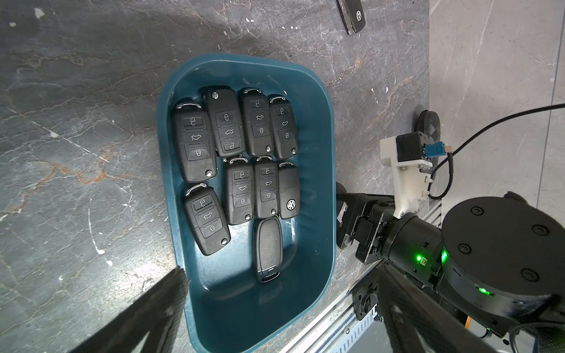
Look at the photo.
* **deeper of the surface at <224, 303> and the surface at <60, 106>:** the surface at <224, 303>
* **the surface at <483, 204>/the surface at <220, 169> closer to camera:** the surface at <483, 204>
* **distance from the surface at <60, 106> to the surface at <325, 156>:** 0.236 metres
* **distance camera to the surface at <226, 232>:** 0.210 metres
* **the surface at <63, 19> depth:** 0.143 metres
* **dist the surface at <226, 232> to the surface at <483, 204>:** 0.226 metres
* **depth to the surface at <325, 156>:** 0.234 metres
